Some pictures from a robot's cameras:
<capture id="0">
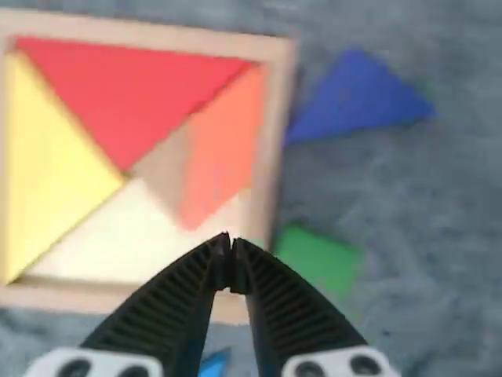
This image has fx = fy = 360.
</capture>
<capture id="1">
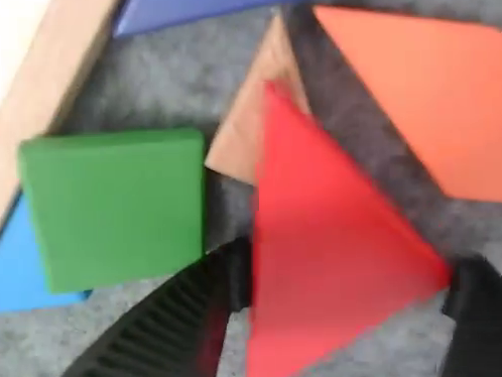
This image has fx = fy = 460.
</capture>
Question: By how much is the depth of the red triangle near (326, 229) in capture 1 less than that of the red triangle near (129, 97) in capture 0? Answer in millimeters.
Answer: 51 millimetres

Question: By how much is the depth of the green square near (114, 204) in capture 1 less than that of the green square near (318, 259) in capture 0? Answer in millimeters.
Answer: 61 millimetres

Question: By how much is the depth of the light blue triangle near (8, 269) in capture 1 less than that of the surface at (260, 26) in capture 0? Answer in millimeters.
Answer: 38 millimetres

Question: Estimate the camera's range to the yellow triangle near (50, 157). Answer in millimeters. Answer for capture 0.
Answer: Approx. 157 millimetres

